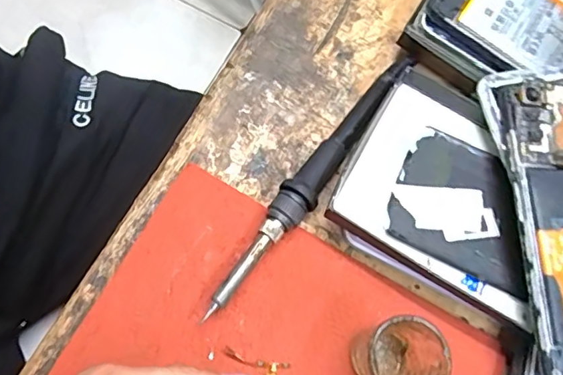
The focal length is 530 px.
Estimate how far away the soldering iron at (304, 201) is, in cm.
29.6
